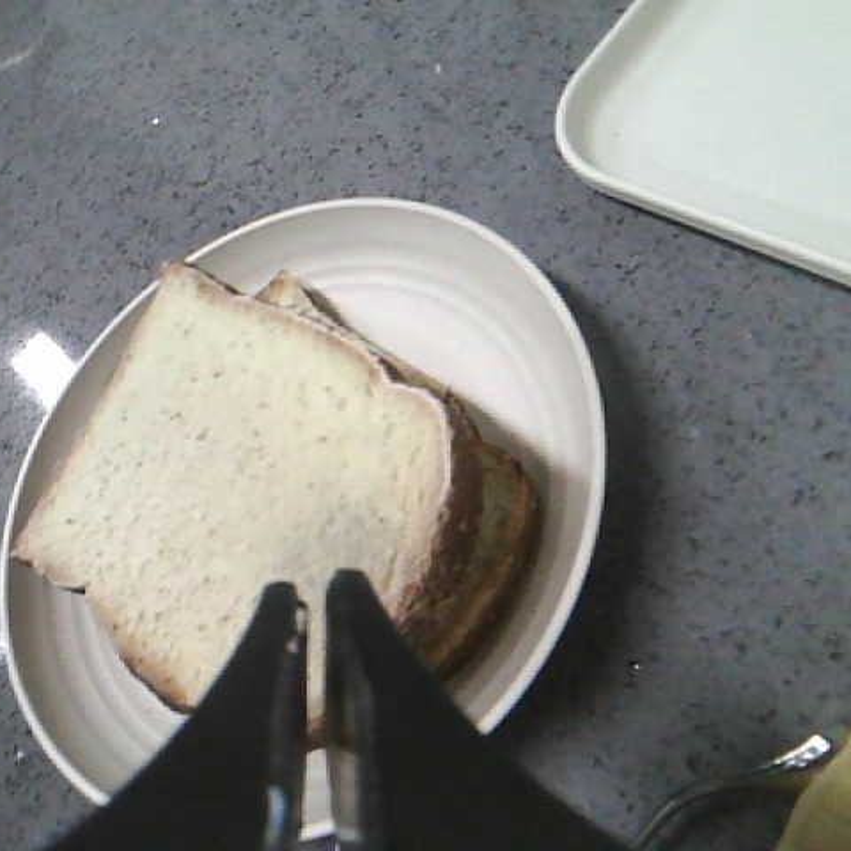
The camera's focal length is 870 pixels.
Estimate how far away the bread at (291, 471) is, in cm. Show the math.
Real span ≈ 10.3 cm
Endpoints: (165, 699), (363, 343)
Span in pixels = √((363 − 165)² + (699 − 343)²) = 407 px
Distance from the camera = focal length × real span / span in pixels = 870 × 10.3 / 407 = 22.0 cm
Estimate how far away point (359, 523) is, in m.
0.20
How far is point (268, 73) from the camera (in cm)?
39.3
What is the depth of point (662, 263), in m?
0.26
